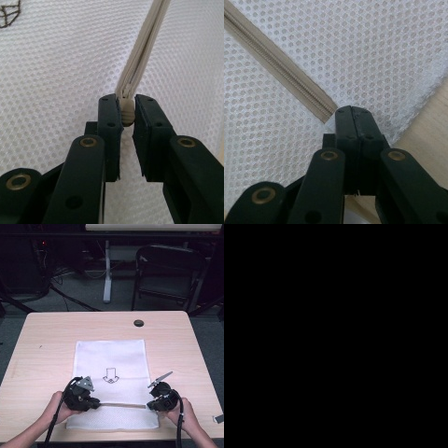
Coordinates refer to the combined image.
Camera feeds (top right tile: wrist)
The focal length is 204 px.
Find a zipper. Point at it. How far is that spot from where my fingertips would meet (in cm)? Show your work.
Where the fingertips would meet: pixel (350, 123), depth ≈ 11.2 cm
Zipper: pixel (276, 63), depth ≈ 12.3 cm
Forward = object depth − fingertip depth = 12.3 − 11.2 = 1.1 cm
Right of the fingertips ≈ -4.4 cm
Down from the fingertips ≈ -3.6 cm
Straight-line distance = √(forward² + right² + down²) = √(1.1² + (-4.4)² + (-3.6)²) = 5.8 cm
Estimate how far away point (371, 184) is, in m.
0.08
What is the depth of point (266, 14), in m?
0.13
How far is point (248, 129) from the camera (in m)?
0.12
